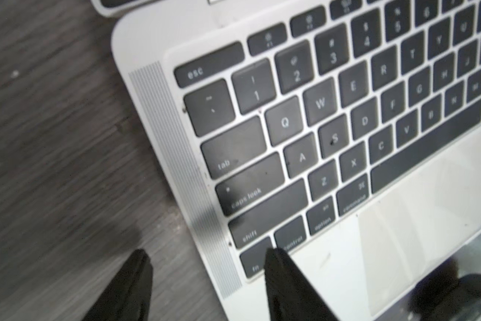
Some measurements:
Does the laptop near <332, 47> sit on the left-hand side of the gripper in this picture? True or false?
False
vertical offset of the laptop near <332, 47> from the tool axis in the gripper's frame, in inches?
Up 2.7 inches
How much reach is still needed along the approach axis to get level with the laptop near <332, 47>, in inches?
1.7 inches
